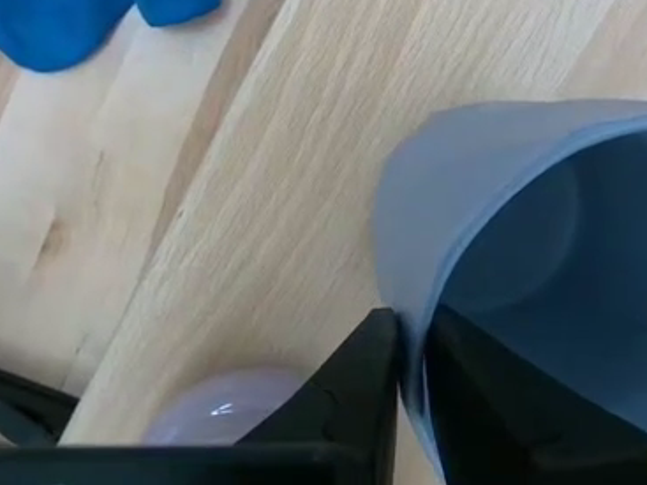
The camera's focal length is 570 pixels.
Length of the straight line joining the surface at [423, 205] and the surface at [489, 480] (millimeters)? 67 mm.
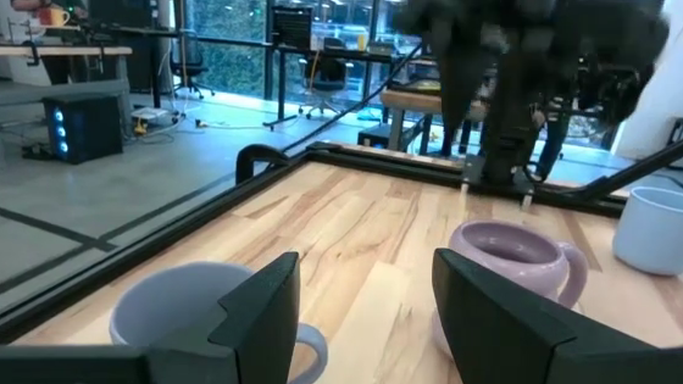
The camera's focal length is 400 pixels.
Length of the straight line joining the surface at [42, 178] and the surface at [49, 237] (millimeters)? 910 mm.
